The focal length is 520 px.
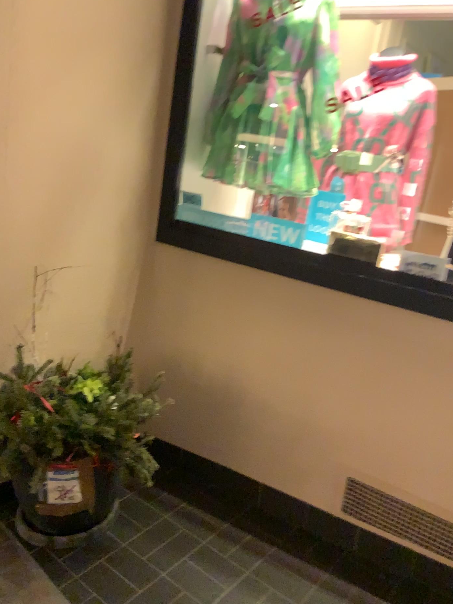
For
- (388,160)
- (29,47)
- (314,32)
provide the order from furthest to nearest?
(388,160)
(314,32)
(29,47)

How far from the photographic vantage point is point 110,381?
1.89m

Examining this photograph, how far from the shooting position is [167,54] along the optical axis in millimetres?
1994

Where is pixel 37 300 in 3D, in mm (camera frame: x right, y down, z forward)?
(-686, -7, 1873)

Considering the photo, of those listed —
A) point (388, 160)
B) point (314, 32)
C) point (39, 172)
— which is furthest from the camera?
point (388, 160)

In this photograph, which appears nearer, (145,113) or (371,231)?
(145,113)

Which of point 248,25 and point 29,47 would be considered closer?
point 29,47

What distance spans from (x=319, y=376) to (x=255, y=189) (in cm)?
76

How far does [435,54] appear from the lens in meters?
3.72

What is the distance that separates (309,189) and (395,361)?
2.52 ft

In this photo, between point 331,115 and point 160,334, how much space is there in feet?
3.77

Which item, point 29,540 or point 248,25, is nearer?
point 29,540

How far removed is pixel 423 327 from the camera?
5.40 ft

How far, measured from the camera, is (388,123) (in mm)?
2112

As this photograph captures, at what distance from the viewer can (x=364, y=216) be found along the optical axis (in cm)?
214

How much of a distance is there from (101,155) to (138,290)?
0.61 metres

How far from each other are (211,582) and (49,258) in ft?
4.05

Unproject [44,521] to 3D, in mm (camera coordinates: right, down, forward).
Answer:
(-634, 764, 1807)

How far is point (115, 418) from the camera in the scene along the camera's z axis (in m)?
1.71

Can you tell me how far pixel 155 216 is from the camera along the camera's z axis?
2175 millimetres

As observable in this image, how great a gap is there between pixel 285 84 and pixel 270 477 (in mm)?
1513

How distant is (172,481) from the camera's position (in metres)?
2.18

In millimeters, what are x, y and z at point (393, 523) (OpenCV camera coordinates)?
(579, 769, 1807)
